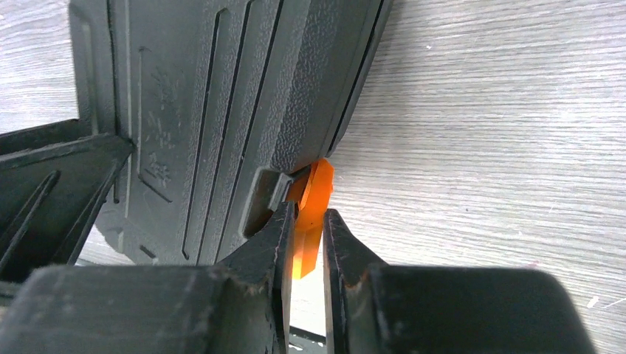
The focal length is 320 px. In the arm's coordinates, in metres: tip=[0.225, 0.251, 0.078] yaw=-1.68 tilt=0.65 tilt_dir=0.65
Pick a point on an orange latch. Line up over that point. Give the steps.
Orange latch: at (314, 199)
Spot straight below the gripper: (355, 169)
Error right in the image ≈ 0.002 m
Error up in the image ≈ 0.008 m (as if seen from straight overhead; perspective puts the point's pixel below the landing spot)
Image right, in the arm's axes = (cos(yaw), sin(yaw)) = (cos(-1.68), sin(-1.68)) = (-0.109, -0.994)
Image up, in the arm's axes = (-sin(yaw), cos(yaw)) = (0.994, -0.109)
Move = error right * image right + error up * image up = 0.002 * (-0.109, -0.994) + 0.008 * (0.994, -0.109) = (0.008, -0.003) m
Target = tip + move = (0.225, 0.251) + (0.008, -0.003) = (0.233, 0.248) m
Length of the move = sqrt(0.008^2 + (-0.003)^2) = 0.009 m
Already lined up (within 0.02 m)? 0.009 < 0.02, so yes
